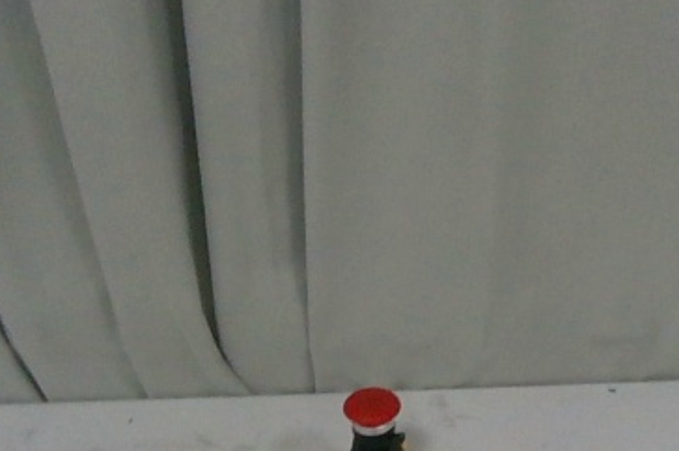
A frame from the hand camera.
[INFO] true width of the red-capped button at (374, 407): 3.6cm.
